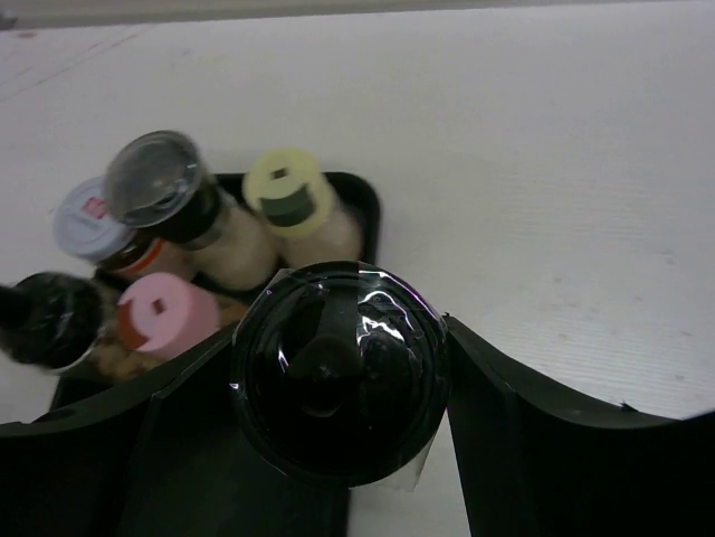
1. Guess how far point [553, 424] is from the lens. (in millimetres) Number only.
61
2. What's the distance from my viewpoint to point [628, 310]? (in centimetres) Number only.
29.8
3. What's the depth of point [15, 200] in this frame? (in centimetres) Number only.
45.1
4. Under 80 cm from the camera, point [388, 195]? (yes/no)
Yes
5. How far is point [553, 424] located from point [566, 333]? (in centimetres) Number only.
26.7
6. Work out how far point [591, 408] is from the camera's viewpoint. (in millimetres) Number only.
73
